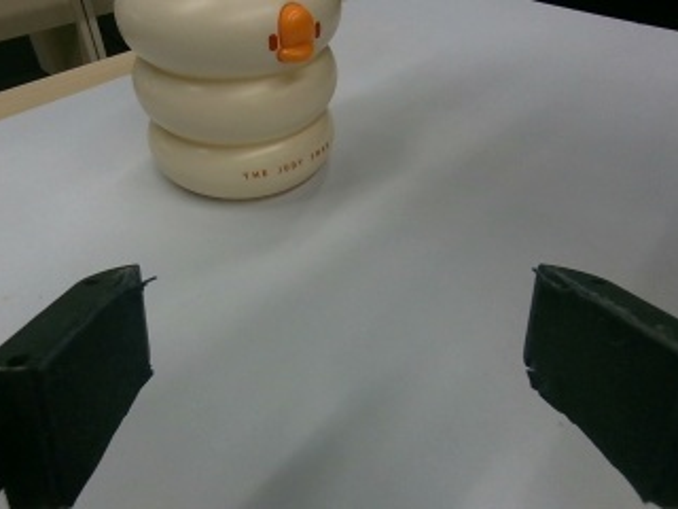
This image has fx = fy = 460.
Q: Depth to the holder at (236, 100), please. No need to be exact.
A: 0.21 m
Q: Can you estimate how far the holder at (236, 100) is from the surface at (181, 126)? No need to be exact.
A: 0.03 m
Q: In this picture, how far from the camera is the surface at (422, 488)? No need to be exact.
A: 0.15 m
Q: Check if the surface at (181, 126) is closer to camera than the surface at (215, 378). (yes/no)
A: no
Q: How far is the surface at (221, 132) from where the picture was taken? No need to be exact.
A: 0.21 m
